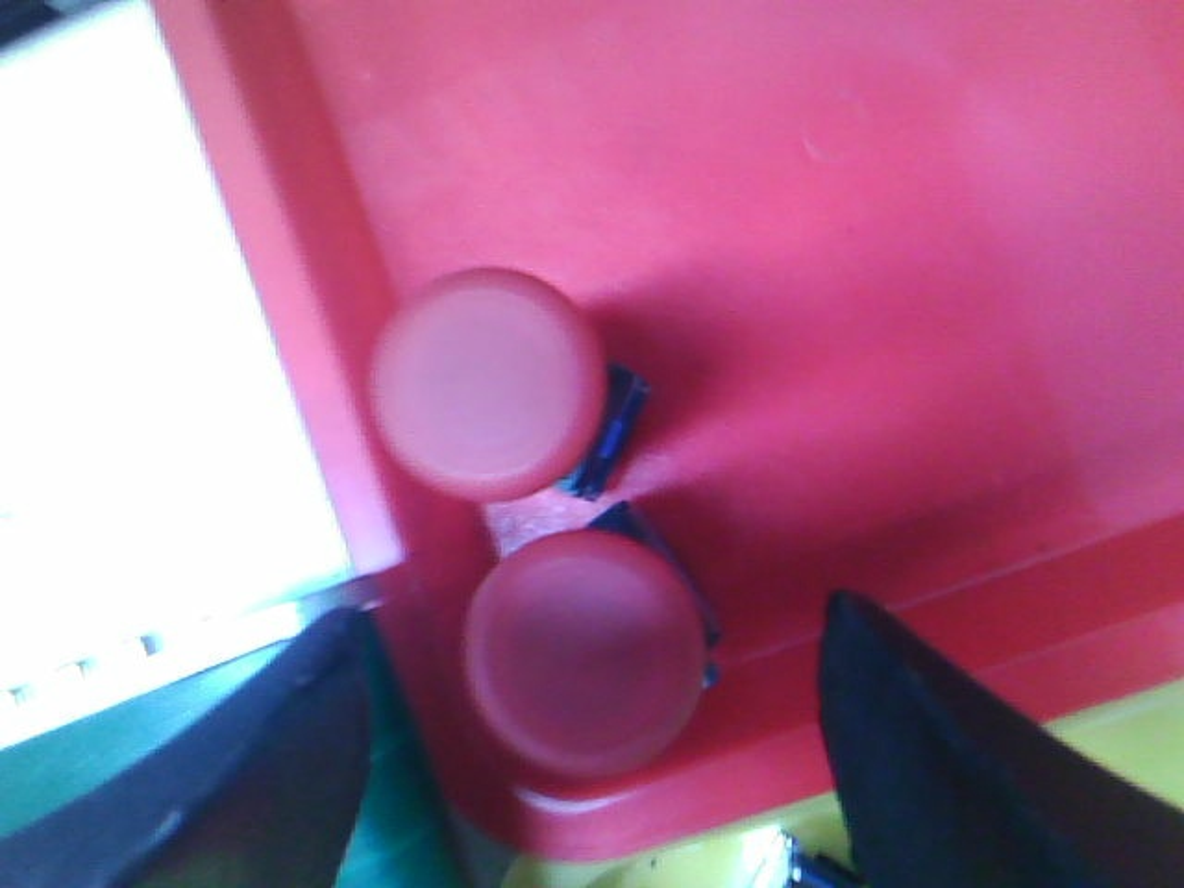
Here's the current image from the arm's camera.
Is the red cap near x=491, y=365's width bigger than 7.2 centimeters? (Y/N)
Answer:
N
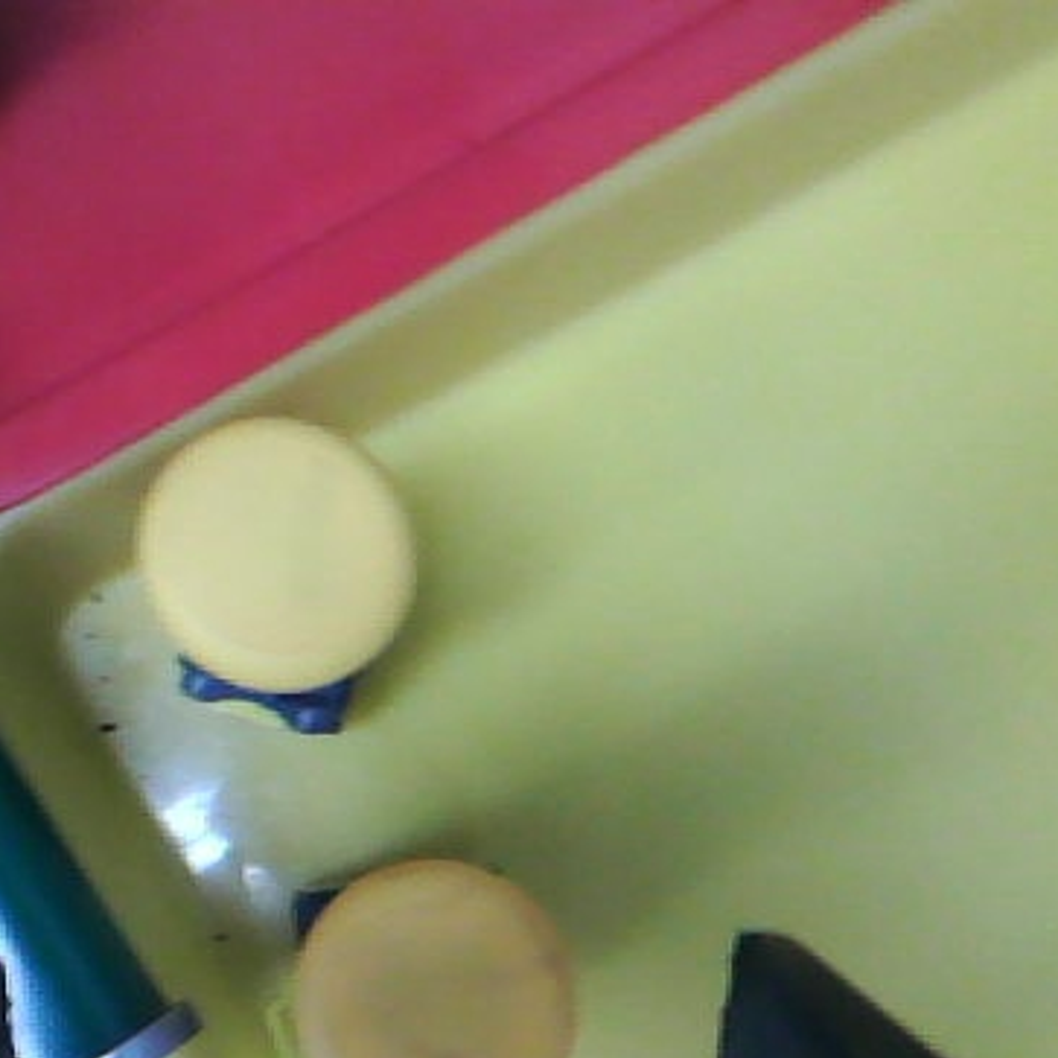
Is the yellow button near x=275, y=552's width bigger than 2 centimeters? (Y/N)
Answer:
Y
